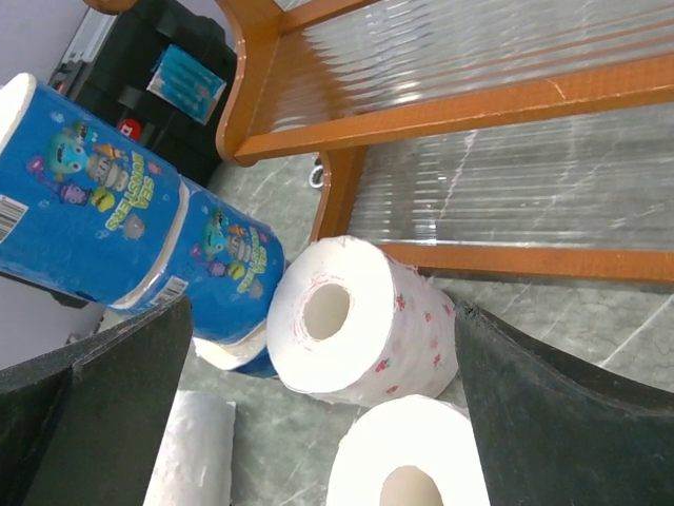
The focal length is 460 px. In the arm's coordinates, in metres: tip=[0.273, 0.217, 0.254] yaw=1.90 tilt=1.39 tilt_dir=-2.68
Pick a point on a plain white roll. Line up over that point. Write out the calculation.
Plain white roll: pixel (360, 318)
Spot straight below the gripper: (534, 403)
Offset right in the image: about -0.066 m
Offset up in the image: about 0.044 m
Image right, in the arm's axes = (cos(yaw), sin(yaw)) = (cos(1.90), sin(1.90)) = (-0.323, 0.946)
Image up, in the arm's axes = (-sin(yaw), cos(yaw)) = (-0.946, -0.323)
Move = offset right * image right + offset up * image up = -0.066 * (-0.323, 0.946) + 0.044 * (-0.946, -0.323) = (-0.020, -0.077) m
Target = tip + move = (0.273, 0.217) + (-0.020, -0.077) = (0.253, 0.140) m
Distance to move = sqrt((-0.020)^2 + (-0.077)^2) = 0.080 m
Lined up to begin with (within 0.02 m)? 0.080 >= 0.02, so no
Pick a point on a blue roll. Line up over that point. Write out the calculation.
Blue roll: pixel (57, 202)
Spot straight below the gripper: (534, 403)
Offset right in the image: about -0.151 m
Offset up in the image: about 0.080 m
Image right, in the arm's axes = (cos(yaw), sin(yaw)) = (cos(1.90), sin(1.90)) = (-0.323, 0.946)
Image up, in the arm's axes = (-sin(yaw), cos(yaw)) = (-0.946, -0.323)
Move = offset right * image right + offset up * image up = -0.151 * (-0.323, 0.946) + 0.080 * (-0.946, -0.323) = (-0.027, -0.169) m
Target = tip + move = (0.273, 0.217) + (-0.027, -0.169) = (0.246, 0.048) m
Distance to move = sqrt((-0.027)^2 + (-0.169)^2) = 0.171 m
Lined up to begin with (within 0.02 m)? 0.171 >= 0.02, so no
